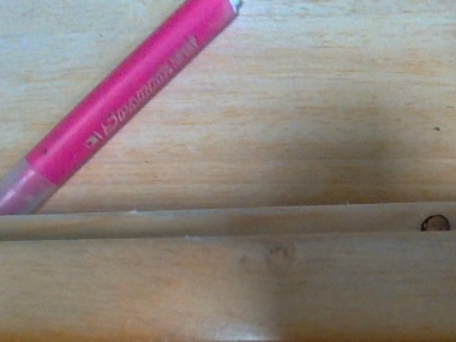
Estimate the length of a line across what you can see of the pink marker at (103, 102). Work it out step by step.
Actual size ~ 1.3 cm
Edge pixels: (92, 91), (123, 123)
Apparent size = sqrt((123 - 92)**2 + (123 - 91)**2) = 45 px
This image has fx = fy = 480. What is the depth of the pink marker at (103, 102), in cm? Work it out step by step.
Distance = focal length * actual size / apparent size = 480 * 1.3 / 45 = 13.9 cm
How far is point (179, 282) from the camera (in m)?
0.07
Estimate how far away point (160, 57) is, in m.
0.15
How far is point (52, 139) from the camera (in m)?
0.15
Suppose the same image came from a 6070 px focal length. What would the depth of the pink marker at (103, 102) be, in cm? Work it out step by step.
Distance = focal length * actual size / apparent size = 6070 * 1.3 / 45 = 175.4 cm
